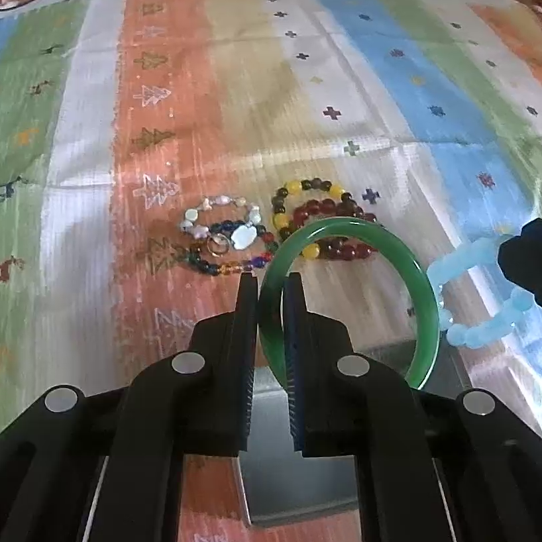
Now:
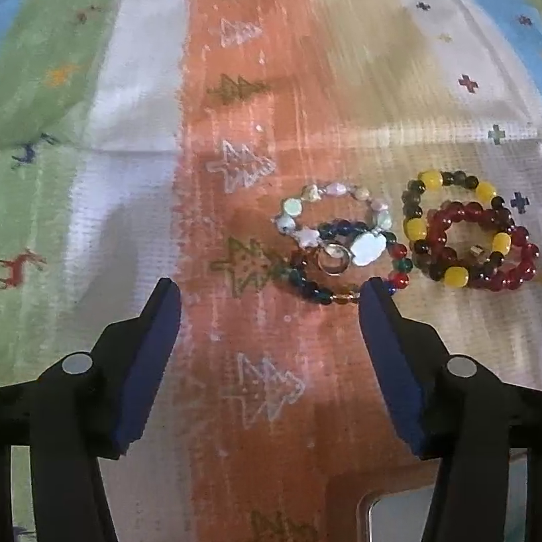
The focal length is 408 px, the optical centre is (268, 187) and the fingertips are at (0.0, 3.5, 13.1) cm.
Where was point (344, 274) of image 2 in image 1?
[227, 255]
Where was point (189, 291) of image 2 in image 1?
[121, 272]
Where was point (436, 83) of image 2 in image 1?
[303, 117]
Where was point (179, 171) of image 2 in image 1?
[114, 197]
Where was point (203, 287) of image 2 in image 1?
[131, 269]
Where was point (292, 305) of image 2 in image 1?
[191, 277]
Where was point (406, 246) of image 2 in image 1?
[273, 234]
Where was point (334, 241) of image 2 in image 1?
[220, 233]
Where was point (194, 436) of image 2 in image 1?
[127, 364]
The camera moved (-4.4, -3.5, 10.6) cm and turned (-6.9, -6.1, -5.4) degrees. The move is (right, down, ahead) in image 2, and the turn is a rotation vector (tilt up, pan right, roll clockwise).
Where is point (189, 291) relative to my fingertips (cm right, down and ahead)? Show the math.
Same point in image 1: (121, 272)
Lens distortion: small
Corrected for the turn = (121, 272) rotated by (6.9, 6.1, 5.4) degrees = (166, 208)
Parallax in y = 208 - 291 = -83 px
Pixels from centre = 208 - 187 = 21 px
Depth = (focal length × move down - pixels from centre × move ahead) / parallax = (408 × (-3.5) - 21 × 10.6) / (-83) = (-1428 - 222.6) / (-83) = -1650.6 / (-83) = 19.9 cm
Right of the camera ≈ -4.0 cm
Down from the camera ≈ 5.2 cm
Offset = (right, down, depth) - fingertips = (-4.0, 5.2, 19.9) - (0.0, 3.5, 13.1) = (-4.0, 1.7, 6.8) cm
Between the fingers? no
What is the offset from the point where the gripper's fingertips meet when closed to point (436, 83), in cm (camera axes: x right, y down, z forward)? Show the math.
Same point in image 1: (303, 117)
Lens distortion: too large to triangulate
Estimated depth ≈ 30.1 cm
Right of the camera ≈ 13.5 cm
Down from the camera ≈ -8.4 cm
Offset = (right, down, depth) - fingertips = (13.5, -8.4, 30.1) - (0.0, 3.5, 13.1) = (13.5, -11.9, 17.0) cm
Between the fingers? no
